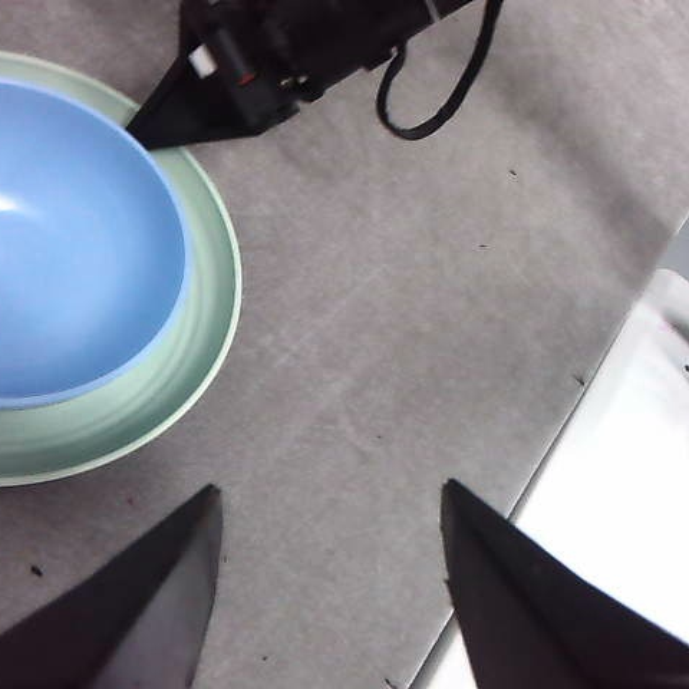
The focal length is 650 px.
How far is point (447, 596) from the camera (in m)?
0.320
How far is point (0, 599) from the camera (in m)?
0.248
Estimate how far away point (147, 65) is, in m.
0.381
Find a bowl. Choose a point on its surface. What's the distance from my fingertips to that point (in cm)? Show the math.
Where the fingertips would meet: pixel (338, 502), depth ≈ 12.3 cm
Bowl: pixel (9, 237), depth ≈ 28.4 cm
Forward = object depth - fingertip depth = 28.4 - 12.3 = 16.1 cm
Right of the fingertips ≈ -14.2 cm
Down from the fingertips ≈ -7.7 cm
Distance = sqrt(forward^2 + right^2 + down^2) = sqrt(16.1^2 + (-14.2)^2 + (-7.7)^2) = 22.8 cm
